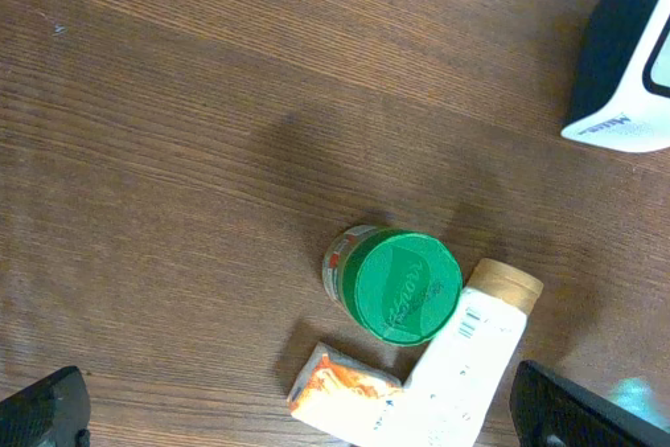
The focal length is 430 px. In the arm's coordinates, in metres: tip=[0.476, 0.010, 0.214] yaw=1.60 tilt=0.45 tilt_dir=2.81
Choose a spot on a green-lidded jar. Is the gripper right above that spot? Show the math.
Green-lidded jar: pixel (390, 269)
Going straight down, the gripper lands at: (249, 271)
Error right in the image ≈ 0.074 m
Error up in the image ≈ 0.011 m
Image right, in the arm's axes = (cos(yaw), sin(yaw)) = (cos(1.60), sin(1.60)) = (-0.029, 1.000)
Image up, in the arm's axes = (-sin(yaw), cos(yaw)) = (-1.000, -0.029)
Move = error right × image right + error up × image up = 0.074 × (-0.029, 1.000) + 0.011 × (-1.000, -0.029) = (-0.013, 0.074) m
Target = tip + move = (0.476, 0.010) + (-0.013, 0.074) = (0.463, 0.084) m
Distance to move = √((-0.013)² + 0.074²) = 0.075 m
Lined up (within 0.02 m)? 0.075 ≥ 0.02, so no
